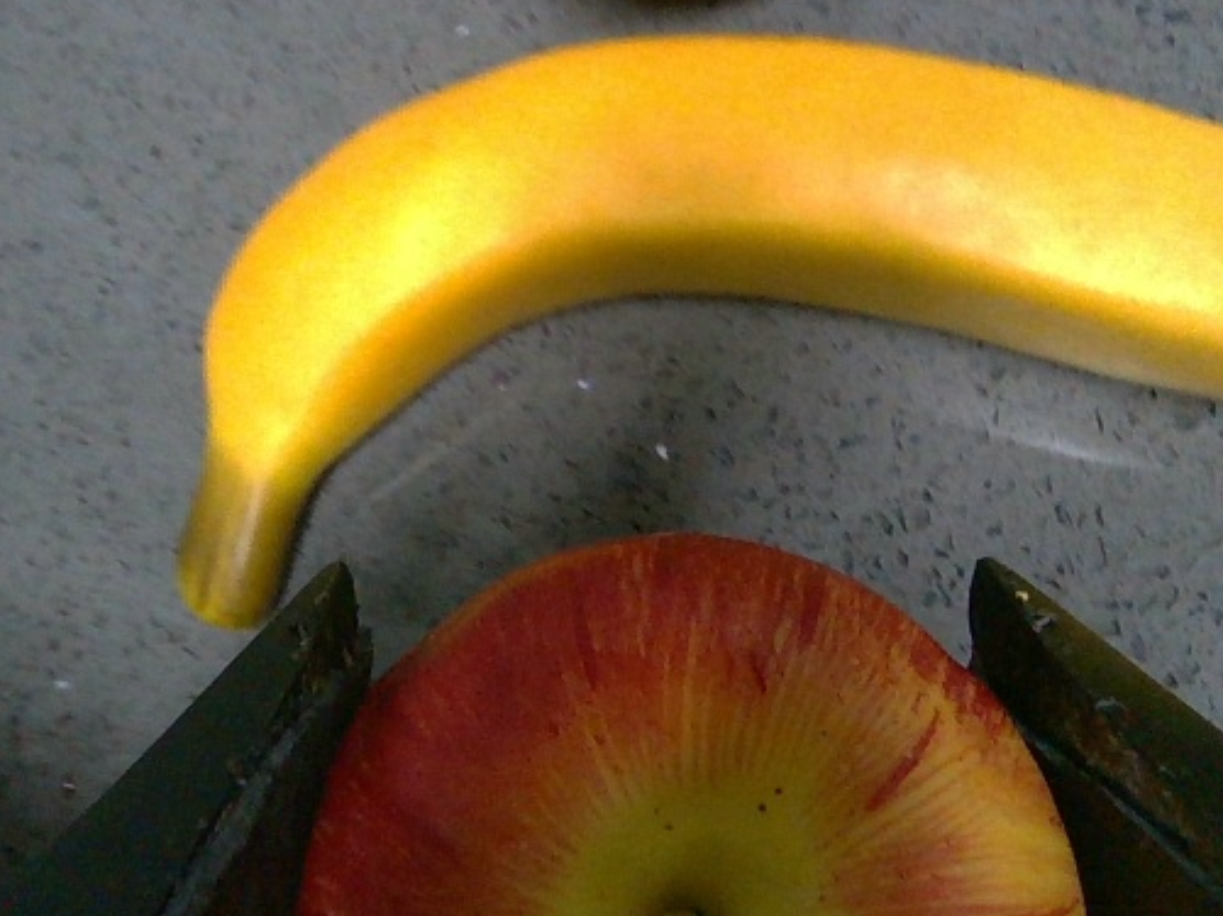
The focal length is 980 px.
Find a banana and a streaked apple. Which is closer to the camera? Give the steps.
Banana: at (1111, 235), depth: about 13.1 cm
Streaked apple: at (667, 738), depth: about 7.2 cm
Comparison: 7.2 < 13.1
Closer: streaked apple
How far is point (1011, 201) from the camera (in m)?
0.134
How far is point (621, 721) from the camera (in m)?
0.073
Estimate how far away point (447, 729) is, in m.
0.076
